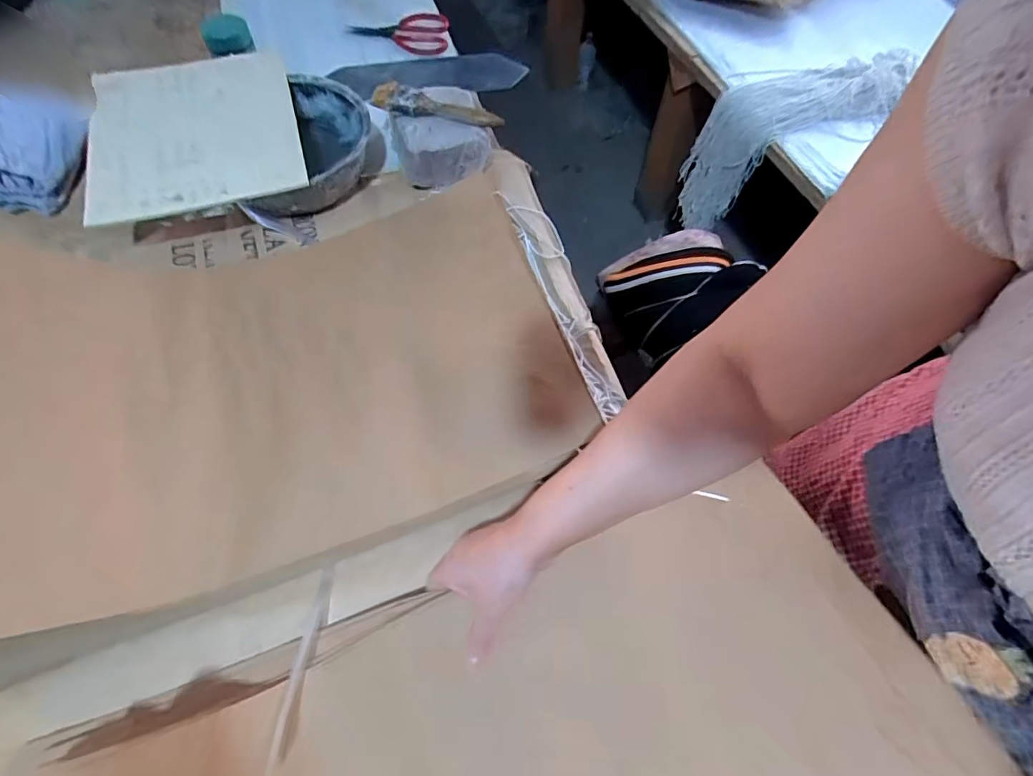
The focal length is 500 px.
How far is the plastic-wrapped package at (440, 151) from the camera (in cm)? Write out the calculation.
Edge pixels: (394, 149), (492, 149)
Real span ≈ 13.6 cm
Apparent span = 492 − 394 = 98 px
Depth = focal length × real span ÷ apparent span = 500 × 13.6 ÷ 98 = 69.4 cm
